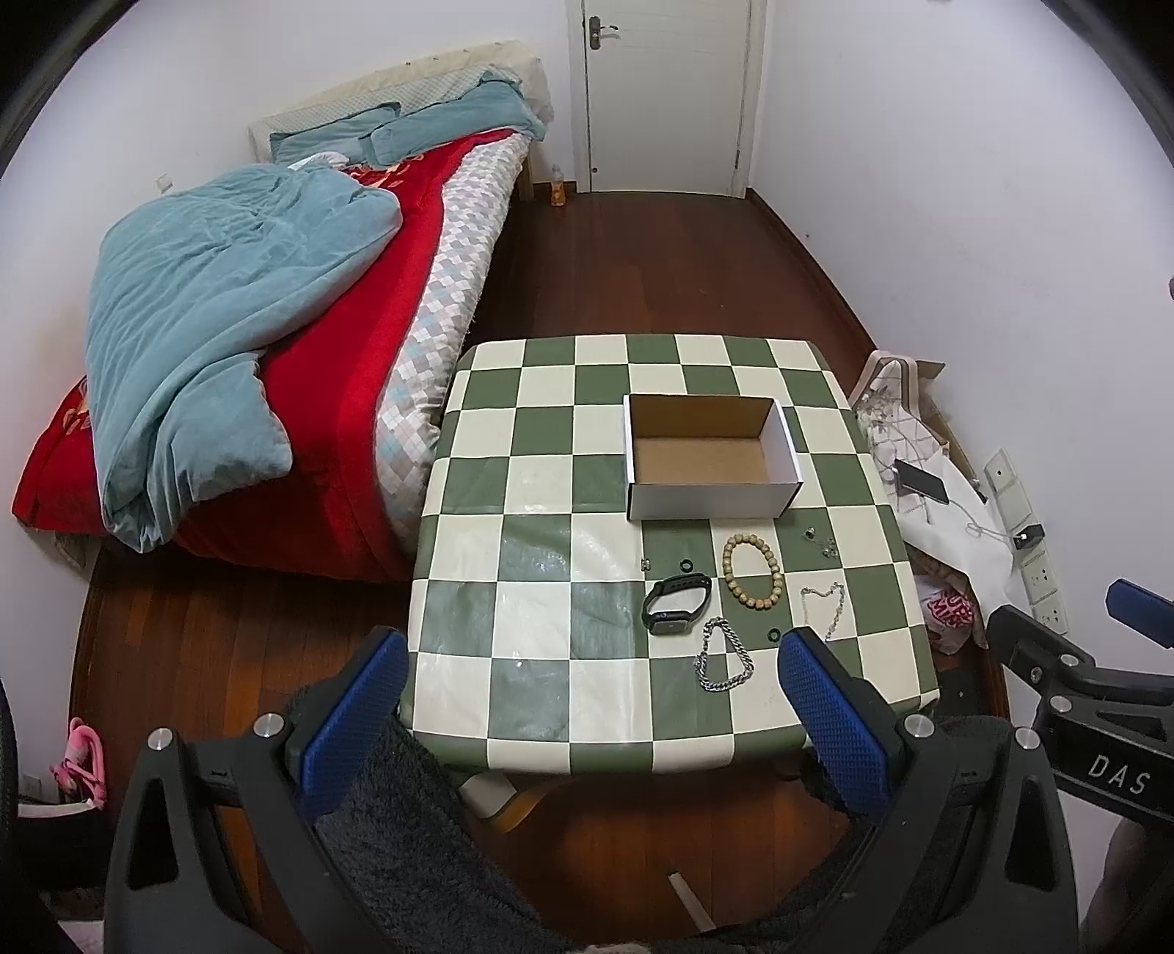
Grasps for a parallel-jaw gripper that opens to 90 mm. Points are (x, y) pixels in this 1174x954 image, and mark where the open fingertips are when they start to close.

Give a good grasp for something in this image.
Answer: [[642, 585], [709, 619]]

